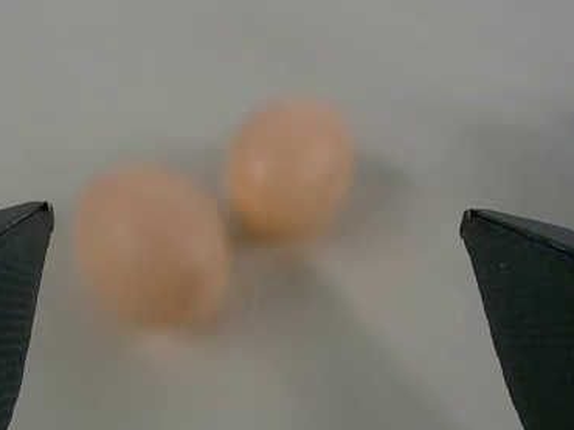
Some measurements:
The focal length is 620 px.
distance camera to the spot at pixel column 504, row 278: 9.5 cm
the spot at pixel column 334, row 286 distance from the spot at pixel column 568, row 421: 12.1 cm
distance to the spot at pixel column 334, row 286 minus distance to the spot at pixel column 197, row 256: 2.7 cm
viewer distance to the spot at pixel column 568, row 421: 7.9 cm
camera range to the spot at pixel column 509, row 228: 9.5 cm
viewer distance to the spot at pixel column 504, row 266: 9.5 cm
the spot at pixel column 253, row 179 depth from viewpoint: 19.8 cm
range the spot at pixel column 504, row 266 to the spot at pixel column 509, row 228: 0.6 cm
